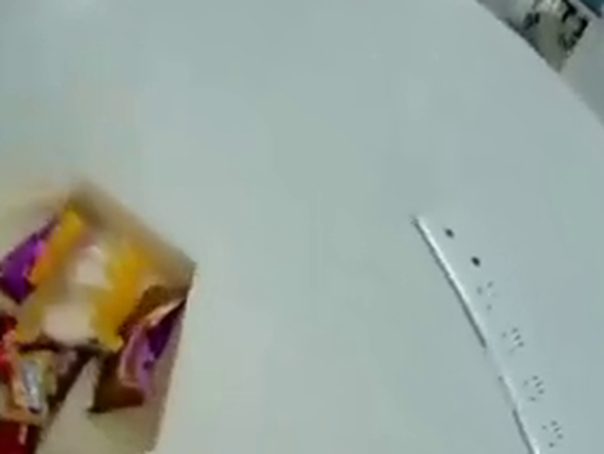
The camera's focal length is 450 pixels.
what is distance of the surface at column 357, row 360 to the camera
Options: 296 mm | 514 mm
296 mm
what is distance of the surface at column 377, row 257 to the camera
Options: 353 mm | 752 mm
353 mm
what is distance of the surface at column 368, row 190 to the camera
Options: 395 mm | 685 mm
395 mm
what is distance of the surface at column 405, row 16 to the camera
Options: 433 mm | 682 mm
682 mm
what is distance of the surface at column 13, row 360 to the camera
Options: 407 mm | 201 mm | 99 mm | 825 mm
201 mm
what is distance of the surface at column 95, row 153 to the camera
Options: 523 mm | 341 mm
341 mm
